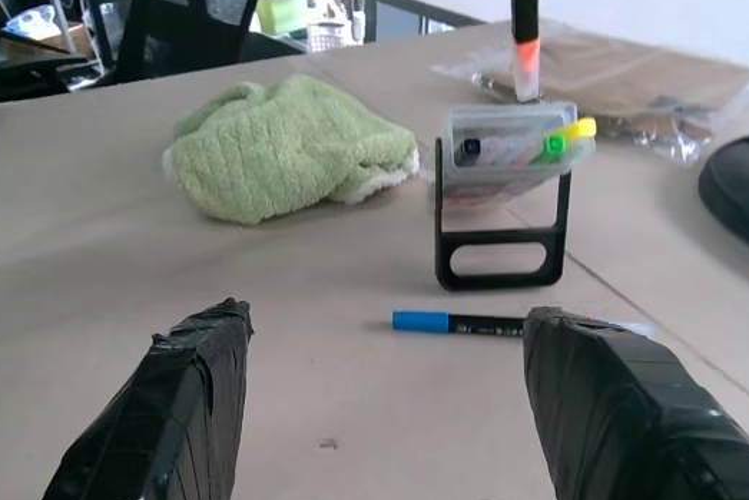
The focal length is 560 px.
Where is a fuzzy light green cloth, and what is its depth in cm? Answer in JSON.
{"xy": [282, 145], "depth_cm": 39.9}
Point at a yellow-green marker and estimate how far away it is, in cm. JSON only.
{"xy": [563, 139], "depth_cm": 27.5}
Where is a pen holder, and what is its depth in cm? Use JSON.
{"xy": [501, 156], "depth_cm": 28.9}
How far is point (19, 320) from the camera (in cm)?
33.4
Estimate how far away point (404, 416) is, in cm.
25.9
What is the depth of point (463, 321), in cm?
29.6
